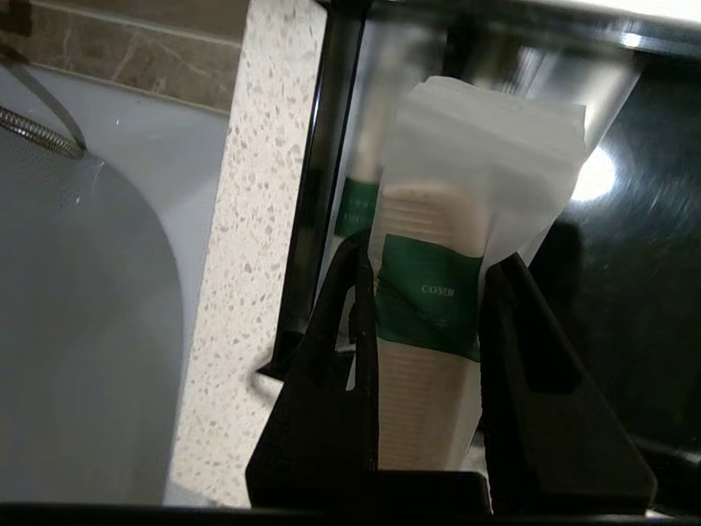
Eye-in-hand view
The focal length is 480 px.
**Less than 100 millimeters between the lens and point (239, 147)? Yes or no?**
No.

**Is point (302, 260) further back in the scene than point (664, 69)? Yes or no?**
Yes.

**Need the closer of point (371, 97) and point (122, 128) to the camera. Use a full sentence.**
Of point (371, 97) and point (122, 128), the shallower in depth is point (371, 97).

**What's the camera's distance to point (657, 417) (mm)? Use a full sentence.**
Point (657, 417) is at a depth of 201 millimeters.

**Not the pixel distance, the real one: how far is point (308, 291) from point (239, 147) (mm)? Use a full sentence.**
In the real scene, point (308, 291) and point (239, 147) are separated by 86 millimeters, point to point.

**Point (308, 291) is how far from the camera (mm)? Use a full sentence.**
The range from the camera to point (308, 291) is 231 millimeters.

